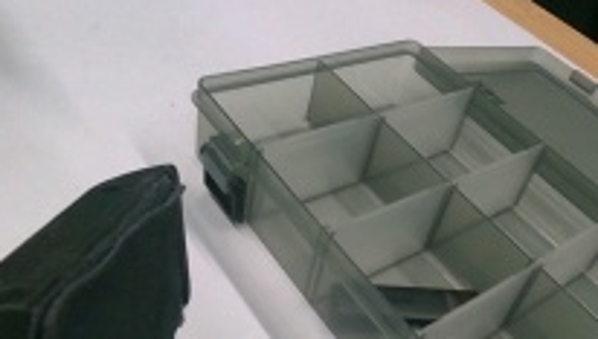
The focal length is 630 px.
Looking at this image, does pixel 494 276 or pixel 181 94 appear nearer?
pixel 494 276

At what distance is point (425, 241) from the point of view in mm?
274

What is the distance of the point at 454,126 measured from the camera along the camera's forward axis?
0.322m

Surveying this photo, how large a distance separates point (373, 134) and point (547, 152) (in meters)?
0.083

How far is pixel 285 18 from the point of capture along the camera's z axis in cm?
42.0

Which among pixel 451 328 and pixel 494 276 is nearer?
pixel 451 328

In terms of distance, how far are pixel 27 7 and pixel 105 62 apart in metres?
0.065

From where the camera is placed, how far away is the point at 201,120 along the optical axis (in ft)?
0.927

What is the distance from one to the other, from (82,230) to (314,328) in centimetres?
17.7

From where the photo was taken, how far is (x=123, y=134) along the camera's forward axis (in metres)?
0.309

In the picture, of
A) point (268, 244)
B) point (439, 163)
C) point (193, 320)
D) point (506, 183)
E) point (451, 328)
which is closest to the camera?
point (451, 328)

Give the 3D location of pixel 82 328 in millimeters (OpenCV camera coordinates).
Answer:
(-22, 16, 69)

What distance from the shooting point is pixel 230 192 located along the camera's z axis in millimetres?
262

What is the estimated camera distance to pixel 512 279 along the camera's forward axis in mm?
218

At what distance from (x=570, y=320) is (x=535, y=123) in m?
0.178

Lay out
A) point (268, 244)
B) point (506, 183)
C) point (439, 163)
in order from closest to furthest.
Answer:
point (268, 244) < point (506, 183) < point (439, 163)

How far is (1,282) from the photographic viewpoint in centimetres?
6.7

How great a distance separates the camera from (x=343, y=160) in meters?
0.288

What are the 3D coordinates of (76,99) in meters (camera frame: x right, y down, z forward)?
(-0.105, -0.034, 0.322)

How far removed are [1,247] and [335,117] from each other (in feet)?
0.489

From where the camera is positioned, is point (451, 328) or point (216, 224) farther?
point (216, 224)

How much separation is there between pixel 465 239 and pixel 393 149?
2.04 inches

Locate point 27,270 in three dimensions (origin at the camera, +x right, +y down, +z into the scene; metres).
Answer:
(-0.027, 0.010, 0.069)
